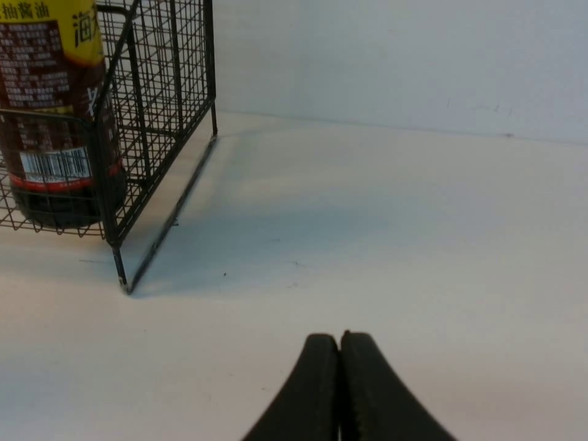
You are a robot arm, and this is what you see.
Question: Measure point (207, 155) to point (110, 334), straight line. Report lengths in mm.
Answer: 222mm

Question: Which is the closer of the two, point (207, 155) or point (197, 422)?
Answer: Point (197, 422)

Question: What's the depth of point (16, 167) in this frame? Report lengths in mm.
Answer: 310mm

